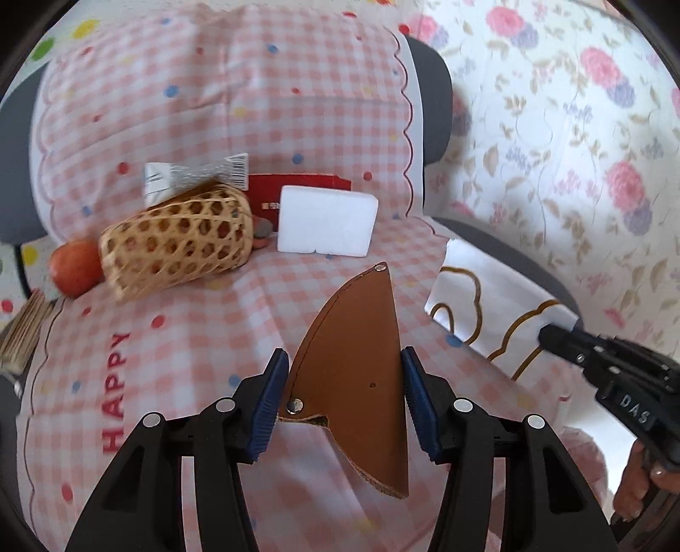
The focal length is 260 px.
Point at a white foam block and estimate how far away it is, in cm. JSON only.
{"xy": [317, 219], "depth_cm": 26.1}
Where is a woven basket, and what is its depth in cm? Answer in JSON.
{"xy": [187, 238], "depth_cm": 18.0}
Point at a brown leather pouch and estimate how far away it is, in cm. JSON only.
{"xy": [345, 382], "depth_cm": 10.7}
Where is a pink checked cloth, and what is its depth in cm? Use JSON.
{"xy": [303, 91], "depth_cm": 25.5}
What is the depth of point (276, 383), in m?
0.096
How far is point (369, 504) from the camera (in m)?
0.103
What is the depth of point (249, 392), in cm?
8.5
